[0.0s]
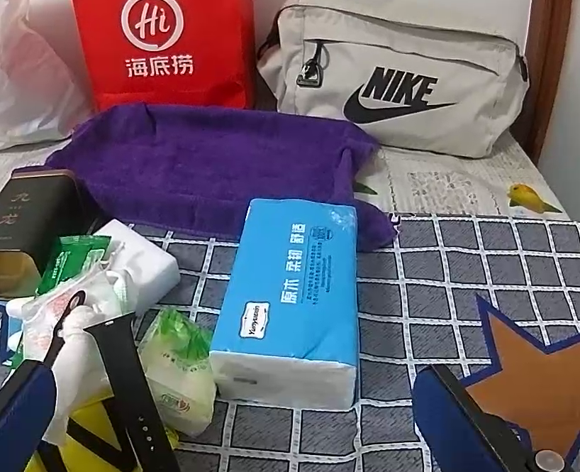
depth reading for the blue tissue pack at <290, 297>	0.273 m
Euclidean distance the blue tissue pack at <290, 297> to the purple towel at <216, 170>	0.260 m
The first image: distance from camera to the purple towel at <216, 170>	0.491 m
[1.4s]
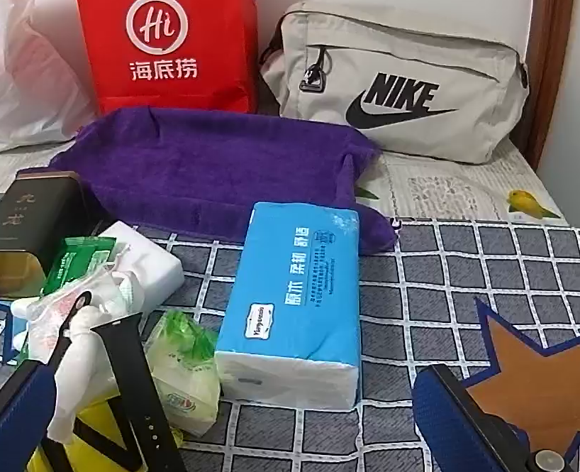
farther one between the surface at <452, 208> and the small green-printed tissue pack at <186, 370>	the surface at <452, 208>
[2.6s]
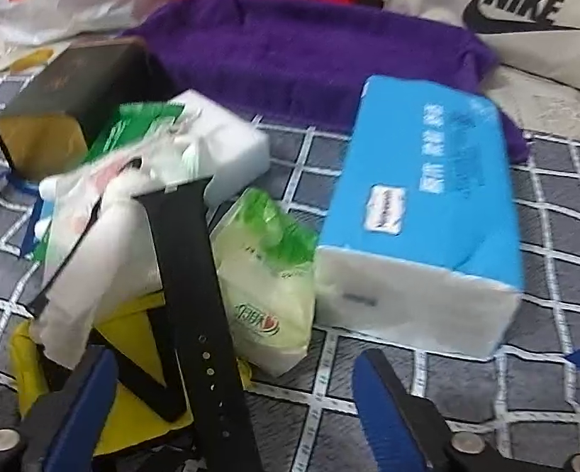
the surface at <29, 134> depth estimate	0.250 m
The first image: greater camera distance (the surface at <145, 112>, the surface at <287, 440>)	the surface at <145, 112>
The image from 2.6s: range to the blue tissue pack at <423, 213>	0.175 m
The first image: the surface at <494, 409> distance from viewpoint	0.265 m
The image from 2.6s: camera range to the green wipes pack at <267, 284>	0.172 m
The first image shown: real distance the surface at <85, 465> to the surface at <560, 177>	0.781 m
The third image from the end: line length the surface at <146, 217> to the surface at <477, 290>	0.315 m
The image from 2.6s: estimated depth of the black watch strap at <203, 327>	0.152 m
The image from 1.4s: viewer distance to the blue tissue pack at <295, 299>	0.278 m
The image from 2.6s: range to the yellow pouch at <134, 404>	0.165 m
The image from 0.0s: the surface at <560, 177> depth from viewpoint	0.657 m
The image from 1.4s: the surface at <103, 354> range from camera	0.233 m
